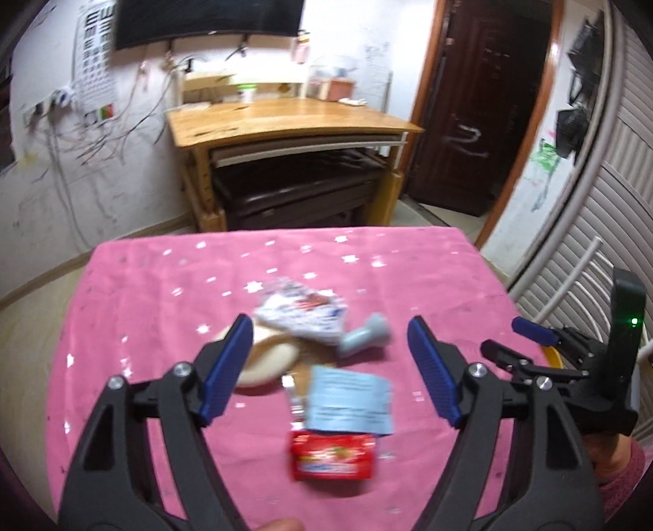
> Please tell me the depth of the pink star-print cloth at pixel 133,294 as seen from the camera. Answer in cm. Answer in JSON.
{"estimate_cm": 22.0}
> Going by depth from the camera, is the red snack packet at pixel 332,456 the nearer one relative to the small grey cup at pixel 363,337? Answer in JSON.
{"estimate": true}
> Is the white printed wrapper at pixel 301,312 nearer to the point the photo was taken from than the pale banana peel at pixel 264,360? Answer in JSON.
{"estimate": false}
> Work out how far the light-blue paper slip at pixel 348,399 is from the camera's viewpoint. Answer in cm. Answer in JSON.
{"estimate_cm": 17.1}
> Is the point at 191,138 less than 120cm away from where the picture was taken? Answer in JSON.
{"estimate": true}
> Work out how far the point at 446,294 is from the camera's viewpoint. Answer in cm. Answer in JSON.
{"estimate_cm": 28.7}
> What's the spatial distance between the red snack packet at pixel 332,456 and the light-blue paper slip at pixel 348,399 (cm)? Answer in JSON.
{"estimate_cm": 4.8}
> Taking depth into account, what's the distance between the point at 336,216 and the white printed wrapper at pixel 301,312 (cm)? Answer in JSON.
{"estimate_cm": 142.4}
